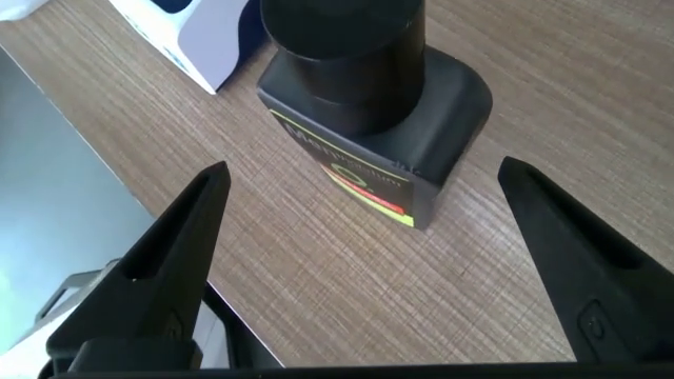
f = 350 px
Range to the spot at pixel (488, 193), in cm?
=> 18.3 cm.
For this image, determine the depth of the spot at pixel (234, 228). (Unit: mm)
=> 205 mm.
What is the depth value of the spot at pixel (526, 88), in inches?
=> 7.5 in.
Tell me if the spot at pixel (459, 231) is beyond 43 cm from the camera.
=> No.
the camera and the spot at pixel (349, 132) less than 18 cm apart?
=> Yes.
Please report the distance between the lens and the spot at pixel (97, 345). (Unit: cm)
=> 5.9 cm.
